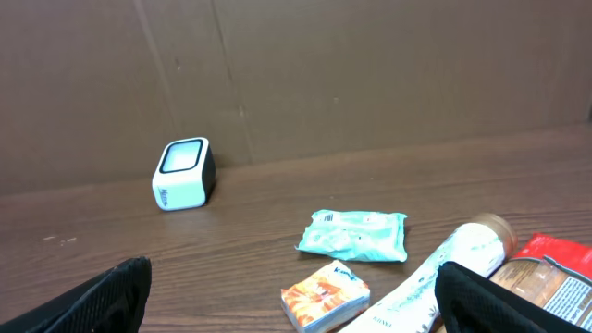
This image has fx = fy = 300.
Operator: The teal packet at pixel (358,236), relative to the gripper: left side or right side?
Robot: right
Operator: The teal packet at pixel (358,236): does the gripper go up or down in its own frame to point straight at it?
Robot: down
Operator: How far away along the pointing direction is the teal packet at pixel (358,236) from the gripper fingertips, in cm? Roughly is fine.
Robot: 21
